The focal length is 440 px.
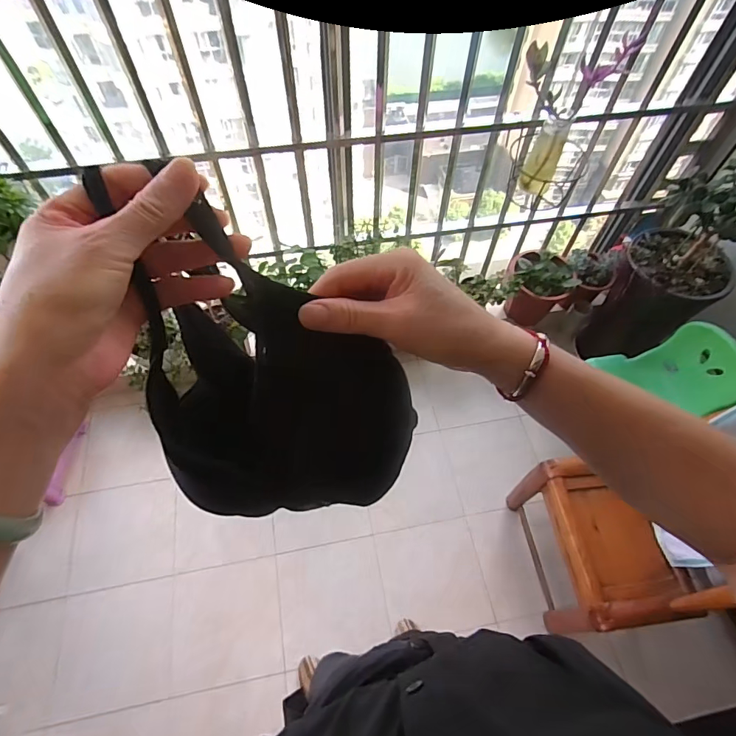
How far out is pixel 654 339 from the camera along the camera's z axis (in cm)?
133.3

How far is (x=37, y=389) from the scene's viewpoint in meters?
0.193

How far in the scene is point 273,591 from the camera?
128.0cm

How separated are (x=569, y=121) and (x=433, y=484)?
1.115 meters

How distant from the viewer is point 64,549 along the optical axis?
1.346 metres

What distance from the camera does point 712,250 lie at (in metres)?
1.269

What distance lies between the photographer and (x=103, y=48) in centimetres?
81.7

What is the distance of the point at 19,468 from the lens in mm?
194

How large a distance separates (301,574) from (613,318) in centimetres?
126.2

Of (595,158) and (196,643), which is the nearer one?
(196,643)

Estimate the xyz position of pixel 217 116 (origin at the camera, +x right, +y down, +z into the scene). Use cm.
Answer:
(-34.3, -57.3, 100.5)

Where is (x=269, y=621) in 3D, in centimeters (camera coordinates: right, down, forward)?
(-27.8, 71.5, 124.7)

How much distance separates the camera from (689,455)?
0.270 meters

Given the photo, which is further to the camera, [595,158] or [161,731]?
[595,158]

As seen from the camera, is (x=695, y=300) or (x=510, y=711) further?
(x=695, y=300)

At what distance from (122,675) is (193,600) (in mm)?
238

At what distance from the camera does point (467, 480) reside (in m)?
1.453

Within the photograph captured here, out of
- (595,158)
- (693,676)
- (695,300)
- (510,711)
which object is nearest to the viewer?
(510,711)

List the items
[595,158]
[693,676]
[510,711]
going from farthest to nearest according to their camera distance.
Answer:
[595,158], [693,676], [510,711]

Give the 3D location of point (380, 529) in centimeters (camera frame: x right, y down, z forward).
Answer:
(4.0, 50.0, 136.5)

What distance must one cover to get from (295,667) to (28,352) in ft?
4.247

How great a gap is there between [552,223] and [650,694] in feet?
4.540

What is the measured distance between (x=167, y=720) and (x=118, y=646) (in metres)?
0.238
